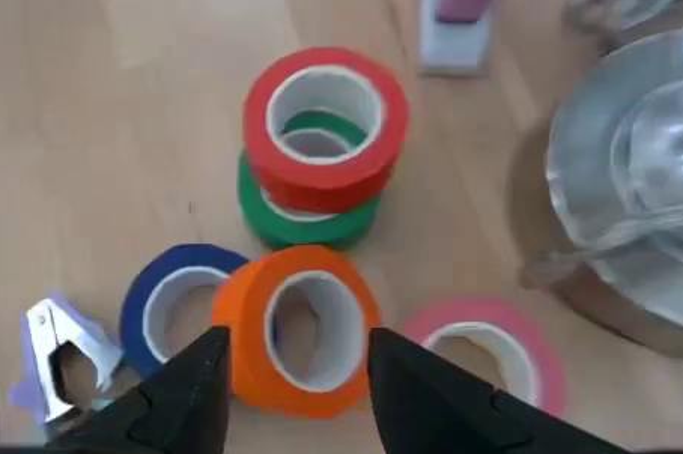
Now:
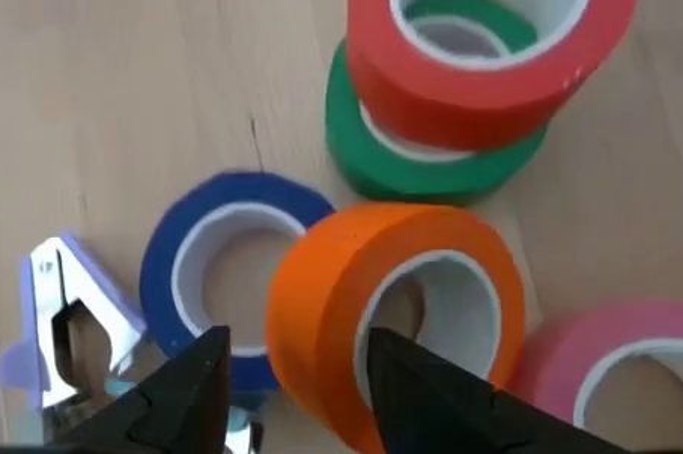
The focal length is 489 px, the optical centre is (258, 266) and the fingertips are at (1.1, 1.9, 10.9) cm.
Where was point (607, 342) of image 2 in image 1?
[429, 326]
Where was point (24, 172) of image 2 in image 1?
[18, 252]
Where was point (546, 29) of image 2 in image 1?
[368, 133]
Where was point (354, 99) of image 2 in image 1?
[257, 187]
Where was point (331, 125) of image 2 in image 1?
[244, 205]
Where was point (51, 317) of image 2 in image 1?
[47, 356]
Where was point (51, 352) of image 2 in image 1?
[50, 380]
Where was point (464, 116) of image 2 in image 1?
[321, 192]
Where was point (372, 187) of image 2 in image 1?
[277, 243]
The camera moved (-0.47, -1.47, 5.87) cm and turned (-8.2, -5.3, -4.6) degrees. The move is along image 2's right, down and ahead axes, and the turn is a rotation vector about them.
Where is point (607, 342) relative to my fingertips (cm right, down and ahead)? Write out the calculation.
Match in image 1: (429, 326)
Lens distortion: small
Without the rotation = (429, 326) rotated by (8.2, 5.3, 4.6) degrees = (477, 272)
Disparity in x = 477 - 607 = -130 px
Pixels from centre = 477 - 258 = 219 px
Depth = (focal length * move right - pixels from centre * move ahead) / disparity = (489 * (-0.47) - 219 * 5.87) / (-130) = (-229.83 - 1285.53) / (-130) = -1515.36 / (-130) = 11.7 cm
Right of the camera ~ 8.5 cm
Down from the camera ~ 1.8 cm
Offset = (right, down, depth) - fingertips = (8.5, 1.8, 11.7) - (1.1, 1.9, 10.9) = (7.4, -0.1, 0.8) cm
Is that point where the fingertips would close? no
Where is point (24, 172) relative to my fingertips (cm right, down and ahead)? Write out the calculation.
Match in image 1: (18, 252)
Lens distortion: small
Without the rotation = (18, 252) rotated by (8.2, 5.3, 4.6) degrees = (73, 166)
Disparity in x = 73 - 24 = 49 px
Pixels from centre = 73 - 258 = -185 px
Depth = (focal length * move right - pixels from centre * move ahead) / disparity = (489 * (-0.47) - (-185) * 5.87) / 49 = (-229.83 - (-1085.95)) / 49 = 856.12 / 49 = 17.5 cm
Right of the camera = (x - centre x) * depth / focal length = (24 - 258) * 17.5 / 489 = -8.4 cm
Down from the camera = (y - centre y) * depth / focal length = (172 - 266) * 17.5 / 489 = -3.4 cm
Offset = (right, down, depth) - fingertips = (-8.4, -3.4, 17.5) - (1.1, 1.9, 10.9) = (-9.5, -5.3, 6.6) cm
Is that point where the fingertips would close? no
